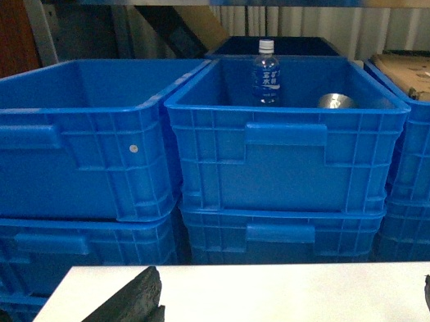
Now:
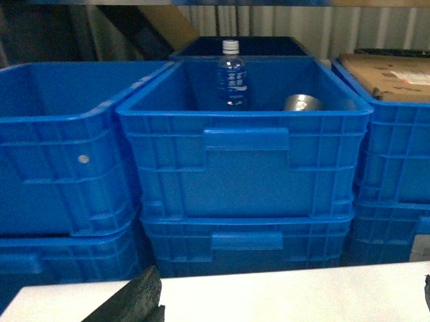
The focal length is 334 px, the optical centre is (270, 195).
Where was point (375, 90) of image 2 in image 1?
[411, 90]
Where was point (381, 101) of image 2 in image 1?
[418, 100]
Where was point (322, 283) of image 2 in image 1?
[353, 277]
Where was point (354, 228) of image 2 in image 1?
[384, 225]
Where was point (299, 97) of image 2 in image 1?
[333, 96]
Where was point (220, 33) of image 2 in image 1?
[249, 33]
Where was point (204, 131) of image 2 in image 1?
[246, 125]
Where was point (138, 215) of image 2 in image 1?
[177, 204]
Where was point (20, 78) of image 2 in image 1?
[68, 73]
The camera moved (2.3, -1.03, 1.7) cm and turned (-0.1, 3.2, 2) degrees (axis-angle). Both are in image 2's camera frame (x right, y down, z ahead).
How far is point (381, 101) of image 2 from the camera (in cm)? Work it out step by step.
Same point in image 1: (418, 100)
Lens distortion: small
Without the rotation = (418, 100) rotated by (0.1, -3.2, -2) degrees = (393, 97)
Parallax in x = 393 - 381 = 12 px
Pixels from centre = 393 - 270 = 123 px
Depth = (focal length × move right - pixels from centre × move ahead) / parallax = (334 × 2.3 - 123 × 1.7) / 12 = (768.2 - 209.1) / 12 = 559.1 / 12 = 46.6 cm
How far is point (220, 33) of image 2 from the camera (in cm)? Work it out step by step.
Same point in image 1: (249, 33)
Lens distortion: small
Without the rotation = (249, 33) rotated by (0.1, -3.2, -2) degrees = (224, 33)
Parallax in x = 224 - 220 = 4 px, too small to triangulate
Estimated depth ≈ 170.6 cm
